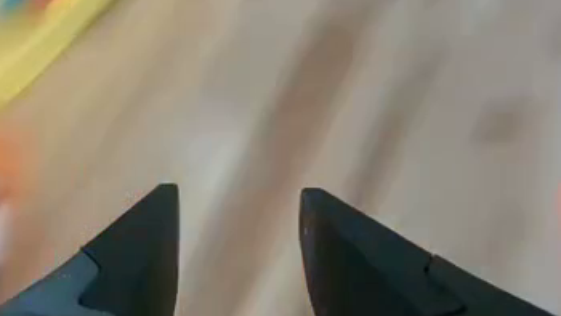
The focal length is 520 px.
Q1. Guess how far point (96, 66) is from the lens.
A1. 10.7 inches

Q2. Identify the one closer to the camera: point (393, 190) or point (2, 72).
A2. point (2, 72)

Q3. Let me know the depth of point (242, 209).
A3. 11.5 inches

Q4. Camera-to-point (496, 243) range?
A4. 14.1 inches

Q5. Please report the distance between the lens and point (456, 97).
A5. 14.7 inches

Q6. Tell me the distance between the camera and point (316, 89).
A6. 12.9 inches

